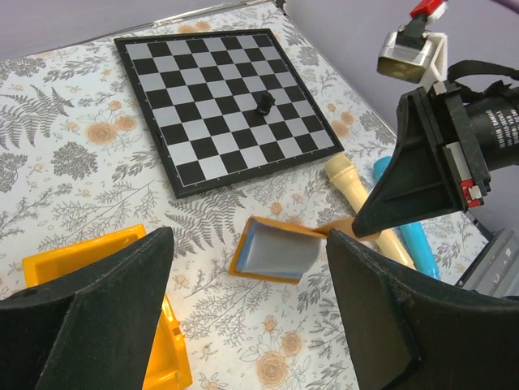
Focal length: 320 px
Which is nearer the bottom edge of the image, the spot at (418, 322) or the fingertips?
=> the spot at (418, 322)
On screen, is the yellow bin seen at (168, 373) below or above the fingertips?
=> below
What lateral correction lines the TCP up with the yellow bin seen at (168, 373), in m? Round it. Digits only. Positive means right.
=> -0.09
